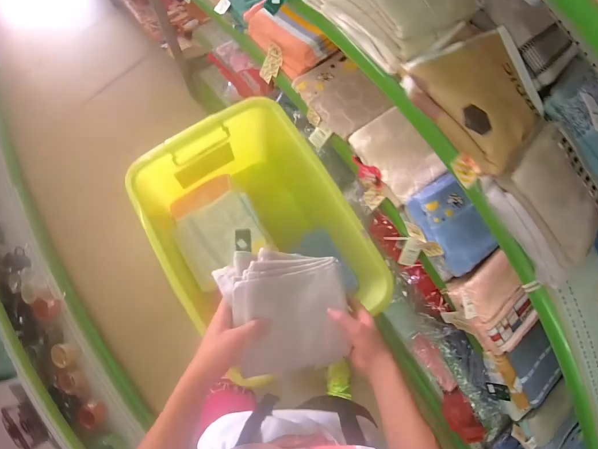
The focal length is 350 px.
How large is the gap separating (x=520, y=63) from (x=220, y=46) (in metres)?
1.01

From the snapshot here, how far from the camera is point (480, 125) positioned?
15.82 inches

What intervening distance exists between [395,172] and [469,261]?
241 mm

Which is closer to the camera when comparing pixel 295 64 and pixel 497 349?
pixel 497 349

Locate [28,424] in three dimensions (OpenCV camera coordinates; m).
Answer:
(-0.781, 0.597, 0.681)

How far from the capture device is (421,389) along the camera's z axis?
1.30m

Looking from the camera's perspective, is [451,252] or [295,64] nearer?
[451,252]

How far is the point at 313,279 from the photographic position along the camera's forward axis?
1.891ft

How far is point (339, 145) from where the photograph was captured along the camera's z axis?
80.5 centimetres

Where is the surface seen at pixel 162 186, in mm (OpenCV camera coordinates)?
(-327, -93, 799)

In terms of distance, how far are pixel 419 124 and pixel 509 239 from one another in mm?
216

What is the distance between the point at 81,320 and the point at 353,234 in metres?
1.20

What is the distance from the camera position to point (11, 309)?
1.05 m

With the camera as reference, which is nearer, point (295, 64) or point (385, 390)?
point (385, 390)

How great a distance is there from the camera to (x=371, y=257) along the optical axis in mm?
712

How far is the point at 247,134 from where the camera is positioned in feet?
2.96

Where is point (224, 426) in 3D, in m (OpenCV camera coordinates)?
(-0.129, 0.378, 0.568)

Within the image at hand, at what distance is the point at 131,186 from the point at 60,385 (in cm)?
97.1

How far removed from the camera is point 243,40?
2.874 ft

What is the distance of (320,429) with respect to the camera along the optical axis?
20.37 inches

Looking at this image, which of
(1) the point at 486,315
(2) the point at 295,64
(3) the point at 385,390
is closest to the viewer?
(3) the point at 385,390

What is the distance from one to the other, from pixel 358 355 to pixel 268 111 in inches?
21.56

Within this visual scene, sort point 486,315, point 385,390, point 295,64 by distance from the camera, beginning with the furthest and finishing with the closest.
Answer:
point 295,64, point 486,315, point 385,390
